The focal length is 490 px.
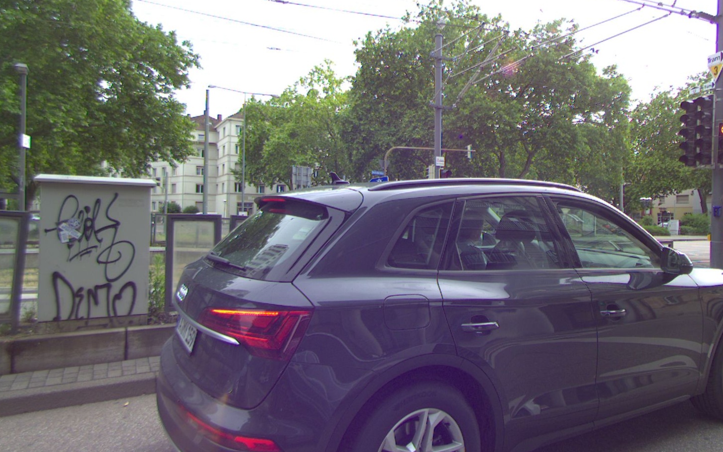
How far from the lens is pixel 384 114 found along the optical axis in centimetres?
4829

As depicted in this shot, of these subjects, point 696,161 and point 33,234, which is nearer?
point 33,234

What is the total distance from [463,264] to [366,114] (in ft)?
149

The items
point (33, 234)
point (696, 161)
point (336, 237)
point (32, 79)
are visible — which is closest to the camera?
point (336, 237)

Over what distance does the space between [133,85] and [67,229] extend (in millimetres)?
30089

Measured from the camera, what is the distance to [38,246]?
13.4 ft

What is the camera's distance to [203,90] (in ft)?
104

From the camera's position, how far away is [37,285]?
409 centimetres

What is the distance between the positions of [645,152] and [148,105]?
223ft

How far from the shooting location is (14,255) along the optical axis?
13.3 ft

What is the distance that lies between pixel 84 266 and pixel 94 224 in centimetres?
34

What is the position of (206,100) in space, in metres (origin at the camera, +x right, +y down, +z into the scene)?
(-9.90, -7.77, 31.89)

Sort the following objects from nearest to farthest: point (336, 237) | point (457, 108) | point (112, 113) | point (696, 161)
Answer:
point (336, 237) < point (696, 161) < point (112, 113) < point (457, 108)

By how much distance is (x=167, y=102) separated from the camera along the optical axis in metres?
31.7

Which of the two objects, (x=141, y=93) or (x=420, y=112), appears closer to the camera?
(x=141, y=93)

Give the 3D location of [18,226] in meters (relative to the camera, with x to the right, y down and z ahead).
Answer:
(-2.73, 0.00, 4.10)

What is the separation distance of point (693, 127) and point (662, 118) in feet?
229

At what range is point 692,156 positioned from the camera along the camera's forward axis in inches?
372

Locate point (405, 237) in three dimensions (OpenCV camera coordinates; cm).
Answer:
(23, 5, 246)

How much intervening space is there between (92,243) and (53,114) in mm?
25300

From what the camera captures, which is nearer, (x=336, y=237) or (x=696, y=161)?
(x=336, y=237)

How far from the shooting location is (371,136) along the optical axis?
4450 centimetres

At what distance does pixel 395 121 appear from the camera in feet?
170
